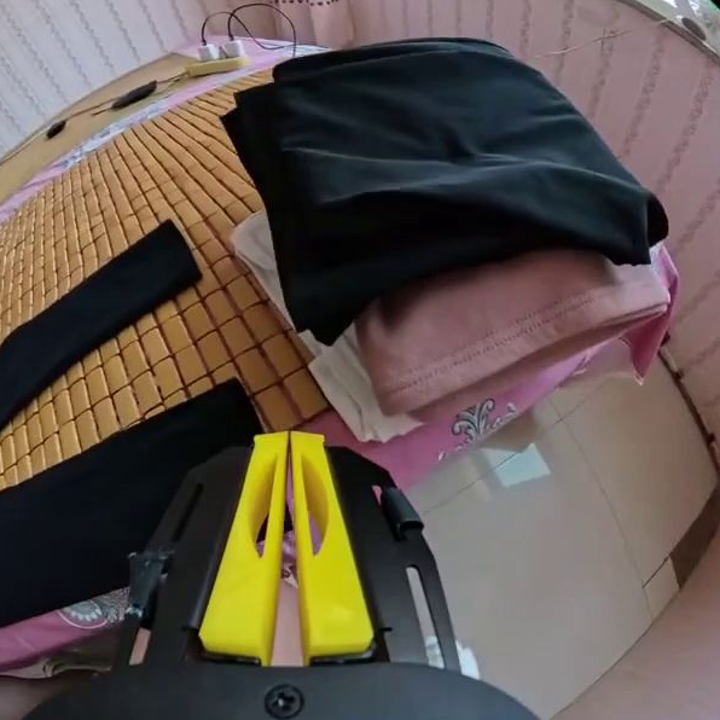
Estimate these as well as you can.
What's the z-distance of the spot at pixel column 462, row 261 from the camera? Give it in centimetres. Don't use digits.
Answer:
Nineteen centimetres.
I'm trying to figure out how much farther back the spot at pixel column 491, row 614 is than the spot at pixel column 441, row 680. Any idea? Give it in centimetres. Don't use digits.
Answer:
Sixty-one centimetres.
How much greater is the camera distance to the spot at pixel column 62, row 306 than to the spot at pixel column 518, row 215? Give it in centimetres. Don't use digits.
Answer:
Fifteen centimetres.
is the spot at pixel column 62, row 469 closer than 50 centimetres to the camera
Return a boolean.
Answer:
True
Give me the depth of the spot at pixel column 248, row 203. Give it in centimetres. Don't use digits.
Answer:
Forty centimetres.
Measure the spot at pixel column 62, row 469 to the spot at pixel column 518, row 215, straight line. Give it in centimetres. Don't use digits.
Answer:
Forty-three centimetres.
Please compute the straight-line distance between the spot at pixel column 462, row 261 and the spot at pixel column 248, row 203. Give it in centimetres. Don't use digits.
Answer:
Thirty-two centimetres.
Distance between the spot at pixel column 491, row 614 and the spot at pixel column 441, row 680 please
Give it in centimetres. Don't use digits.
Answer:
Eighty-eight centimetres.
